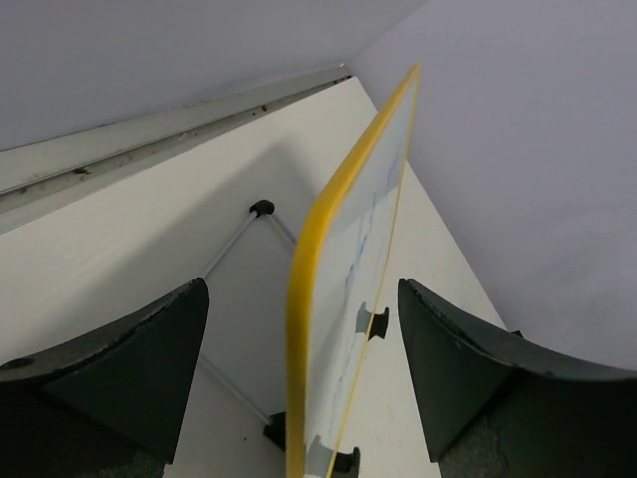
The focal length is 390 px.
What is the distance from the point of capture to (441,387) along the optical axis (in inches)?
3.91

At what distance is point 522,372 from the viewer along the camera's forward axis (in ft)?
0.209

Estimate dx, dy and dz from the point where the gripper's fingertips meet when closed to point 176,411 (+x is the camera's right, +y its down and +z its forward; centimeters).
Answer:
(-3.7, 3.4, -3.2)

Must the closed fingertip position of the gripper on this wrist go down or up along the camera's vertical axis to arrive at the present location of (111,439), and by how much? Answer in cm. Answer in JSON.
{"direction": "down", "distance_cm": 2.4}

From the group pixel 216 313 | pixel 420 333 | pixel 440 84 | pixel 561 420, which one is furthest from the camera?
pixel 440 84

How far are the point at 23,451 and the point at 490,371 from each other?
0.260 feet

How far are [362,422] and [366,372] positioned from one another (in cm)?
4.8

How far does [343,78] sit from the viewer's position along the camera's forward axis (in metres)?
0.713

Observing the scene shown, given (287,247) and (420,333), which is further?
(287,247)

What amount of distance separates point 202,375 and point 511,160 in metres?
0.750

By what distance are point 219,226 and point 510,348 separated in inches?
9.53

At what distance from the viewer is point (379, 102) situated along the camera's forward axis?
31.41 inches

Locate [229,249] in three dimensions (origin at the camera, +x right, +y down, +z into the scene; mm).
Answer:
(-65, 4, 291)

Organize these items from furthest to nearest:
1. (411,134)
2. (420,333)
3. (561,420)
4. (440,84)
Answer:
(411,134) → (440,84) → (420,333) → (561,420)

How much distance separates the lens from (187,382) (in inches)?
5.02

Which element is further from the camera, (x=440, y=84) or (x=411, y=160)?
(x=411, y=160)

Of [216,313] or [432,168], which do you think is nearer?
[216,313]

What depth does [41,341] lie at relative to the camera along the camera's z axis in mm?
174

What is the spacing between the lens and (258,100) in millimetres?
445

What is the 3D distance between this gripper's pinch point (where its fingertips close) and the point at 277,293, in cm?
16.9

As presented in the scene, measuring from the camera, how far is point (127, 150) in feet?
0.908

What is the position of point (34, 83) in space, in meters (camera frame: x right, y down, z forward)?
(-0.133, -0.076, 0.182)

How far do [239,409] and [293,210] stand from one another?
19.6cm

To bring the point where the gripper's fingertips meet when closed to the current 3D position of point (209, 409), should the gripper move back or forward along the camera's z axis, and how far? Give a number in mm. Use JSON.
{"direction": "forward", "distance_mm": 76}

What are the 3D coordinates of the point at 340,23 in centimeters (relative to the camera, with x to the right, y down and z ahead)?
(2.9, -26.3, 46.5)

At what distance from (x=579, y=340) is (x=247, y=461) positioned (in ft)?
3.120

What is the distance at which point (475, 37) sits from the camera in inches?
27.43
